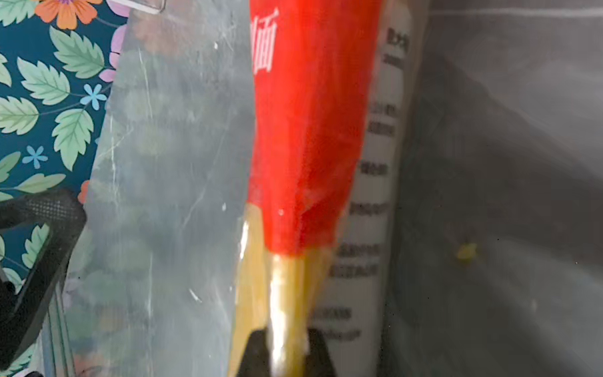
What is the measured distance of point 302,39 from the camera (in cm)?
7.5

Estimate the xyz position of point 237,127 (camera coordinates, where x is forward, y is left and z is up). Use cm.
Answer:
(24.5, 3.5, 3.3)

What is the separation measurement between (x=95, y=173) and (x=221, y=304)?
14.00 inches

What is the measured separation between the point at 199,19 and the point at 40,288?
8.15 inches

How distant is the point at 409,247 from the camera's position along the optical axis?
0.474 ft

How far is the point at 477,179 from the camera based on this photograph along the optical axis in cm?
12.7

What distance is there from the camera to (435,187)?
0.454ft

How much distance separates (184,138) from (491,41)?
227 mm

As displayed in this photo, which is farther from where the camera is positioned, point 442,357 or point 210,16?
point 210,16

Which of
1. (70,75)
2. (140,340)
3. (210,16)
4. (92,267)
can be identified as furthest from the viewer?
(70,75)

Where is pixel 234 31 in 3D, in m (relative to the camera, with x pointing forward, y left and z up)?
(0.264, 0.041, 0.092)

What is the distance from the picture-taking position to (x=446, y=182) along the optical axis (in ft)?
0.44

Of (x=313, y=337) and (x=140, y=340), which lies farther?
(x=140, y=340)

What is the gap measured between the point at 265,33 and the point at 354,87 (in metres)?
0.02

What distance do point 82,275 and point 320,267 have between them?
477 millimetres

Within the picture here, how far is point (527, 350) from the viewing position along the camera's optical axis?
0.379 ft

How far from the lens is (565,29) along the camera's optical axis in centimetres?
11.0

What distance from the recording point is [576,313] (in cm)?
10.7

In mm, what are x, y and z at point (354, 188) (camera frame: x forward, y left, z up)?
(85, -10, 1)

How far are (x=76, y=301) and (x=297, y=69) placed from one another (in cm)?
49.4

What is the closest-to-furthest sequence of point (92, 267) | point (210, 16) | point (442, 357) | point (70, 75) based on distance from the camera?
1. point (442, 357)
2. point (210, 16)
3. point (92, 267)
4. point (70, 75)

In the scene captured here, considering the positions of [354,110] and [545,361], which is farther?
[545,361]

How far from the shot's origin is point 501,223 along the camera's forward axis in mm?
121
